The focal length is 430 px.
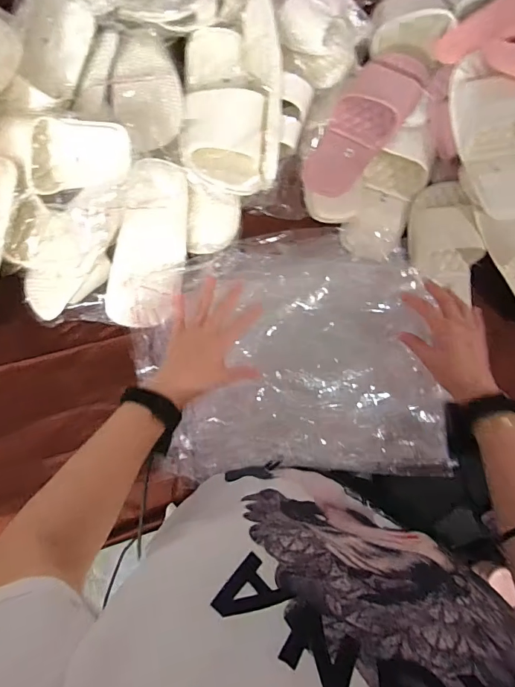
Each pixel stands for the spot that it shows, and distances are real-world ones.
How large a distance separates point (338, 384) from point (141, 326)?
0.294 m

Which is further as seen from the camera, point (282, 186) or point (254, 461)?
point (282, 186)

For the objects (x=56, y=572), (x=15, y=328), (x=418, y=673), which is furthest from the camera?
(x=15, y=328)

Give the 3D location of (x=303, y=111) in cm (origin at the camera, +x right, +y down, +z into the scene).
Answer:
(6.4, -32.5, 59.7)

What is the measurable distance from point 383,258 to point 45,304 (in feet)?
1.620

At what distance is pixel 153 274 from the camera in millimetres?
599

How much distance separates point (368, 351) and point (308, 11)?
0.480 metres

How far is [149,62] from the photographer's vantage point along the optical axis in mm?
618

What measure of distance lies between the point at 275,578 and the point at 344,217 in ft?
1.753

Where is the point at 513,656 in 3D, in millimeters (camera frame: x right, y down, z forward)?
(152, 185, 252)

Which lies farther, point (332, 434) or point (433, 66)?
point (433, 66)

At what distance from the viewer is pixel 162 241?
1.957 feet

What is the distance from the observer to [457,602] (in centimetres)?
27.6

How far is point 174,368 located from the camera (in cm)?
49.6

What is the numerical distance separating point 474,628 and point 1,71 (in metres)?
0.748

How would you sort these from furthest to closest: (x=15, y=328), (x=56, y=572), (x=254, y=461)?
(x=15, y=328) → (x=254, y=461) → (x=56, y=572)

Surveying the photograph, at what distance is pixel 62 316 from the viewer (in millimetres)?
608

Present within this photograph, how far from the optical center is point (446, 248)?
0.650 meters

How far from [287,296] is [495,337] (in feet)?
1.052

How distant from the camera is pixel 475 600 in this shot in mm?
284

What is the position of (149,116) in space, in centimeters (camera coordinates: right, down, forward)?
(-15.3, -32.2, 60.5)

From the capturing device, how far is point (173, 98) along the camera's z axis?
608 mm
